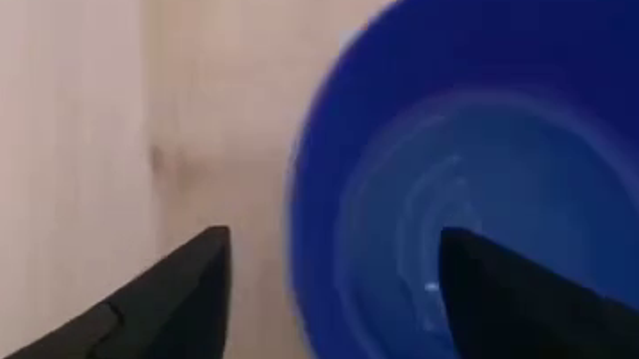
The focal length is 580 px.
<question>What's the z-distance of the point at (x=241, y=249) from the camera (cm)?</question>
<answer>I'd say 15.8 centimeters.</answer>
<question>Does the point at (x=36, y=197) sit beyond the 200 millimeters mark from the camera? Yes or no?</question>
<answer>No</answer>
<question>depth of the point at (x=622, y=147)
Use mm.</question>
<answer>I'd say 150 millimeters.</answer>
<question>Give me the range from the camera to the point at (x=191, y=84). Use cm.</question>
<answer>Roughly 16.9 centimeters.</answer>
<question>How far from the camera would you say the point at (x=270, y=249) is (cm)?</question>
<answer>I'd say 16.0 centimeters.</answer>
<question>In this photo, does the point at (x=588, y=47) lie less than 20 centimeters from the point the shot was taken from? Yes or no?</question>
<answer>Yes</answer>
